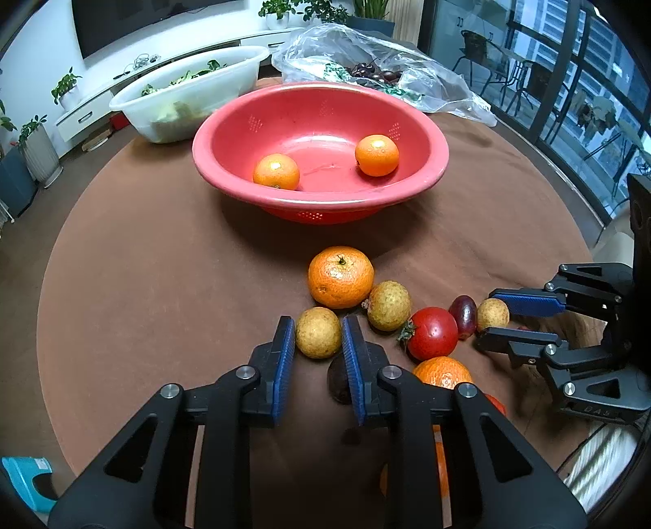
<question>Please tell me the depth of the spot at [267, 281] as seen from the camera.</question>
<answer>about 16.6 cm</answer>
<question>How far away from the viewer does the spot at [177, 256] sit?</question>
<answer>about 17.6 cm</answer>
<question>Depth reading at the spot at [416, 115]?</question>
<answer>about 19.6 cm</answer>
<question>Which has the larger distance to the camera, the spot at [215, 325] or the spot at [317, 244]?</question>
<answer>the spot at [317, 244]</answer>
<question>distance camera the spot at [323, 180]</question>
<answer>about 22.1 cm</answer>
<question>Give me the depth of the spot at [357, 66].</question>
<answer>about 33.8 cm</answer>
